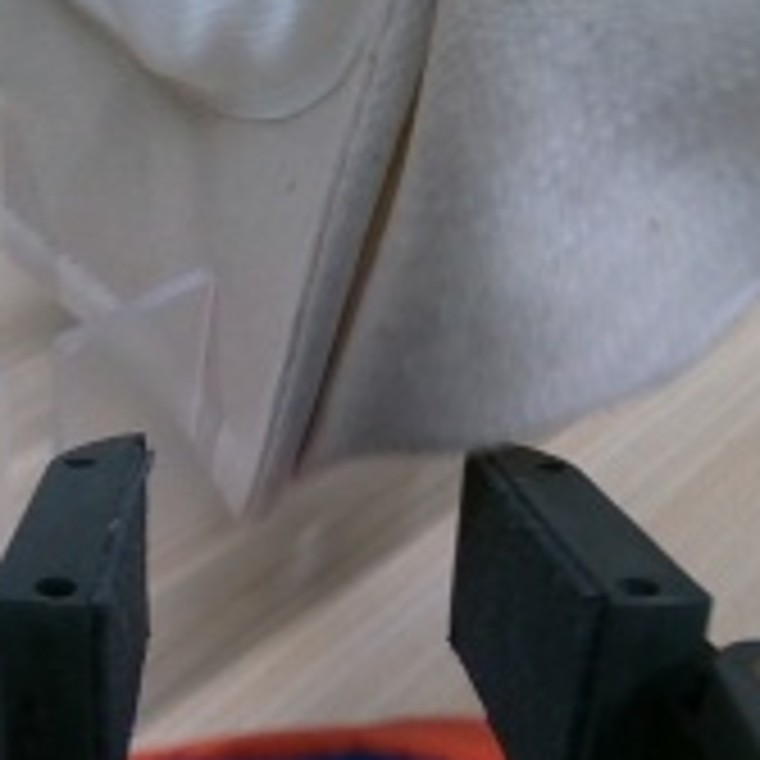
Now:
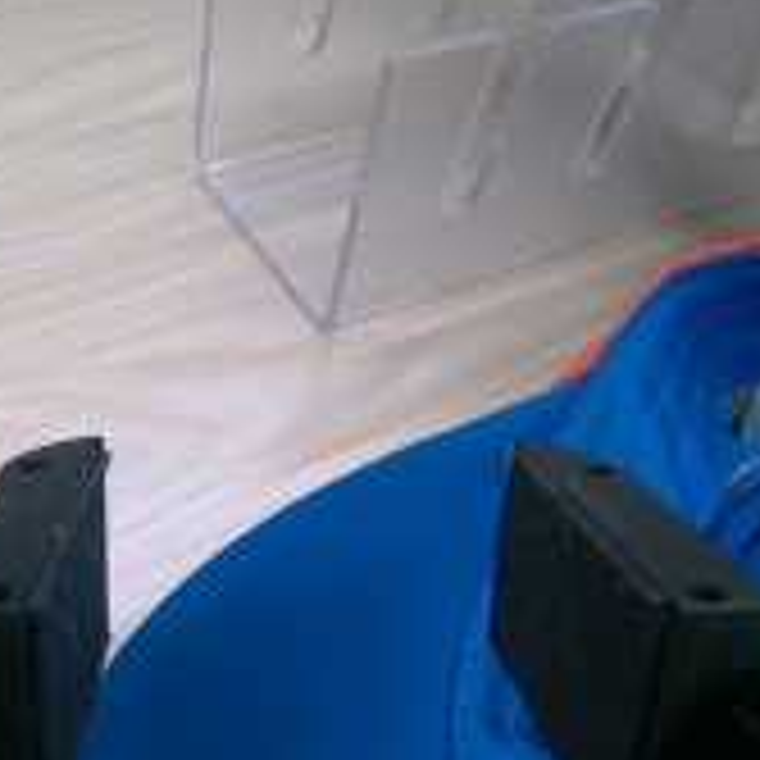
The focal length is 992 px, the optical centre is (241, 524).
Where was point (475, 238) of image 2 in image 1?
out of view
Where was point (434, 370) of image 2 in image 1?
out of view
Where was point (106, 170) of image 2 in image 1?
out of view
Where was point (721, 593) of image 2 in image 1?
on the gripper
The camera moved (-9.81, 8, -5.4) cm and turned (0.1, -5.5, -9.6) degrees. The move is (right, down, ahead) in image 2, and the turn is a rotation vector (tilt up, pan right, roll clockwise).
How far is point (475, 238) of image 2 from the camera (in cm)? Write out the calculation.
Match in image 1: out of view, so can't triangulate
Depth by eye ≈ 22.6 cm
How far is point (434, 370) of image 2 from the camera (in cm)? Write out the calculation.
Match in image 1: out of view, so can't triangulate
Depth by eye ≈ 22.5 cm
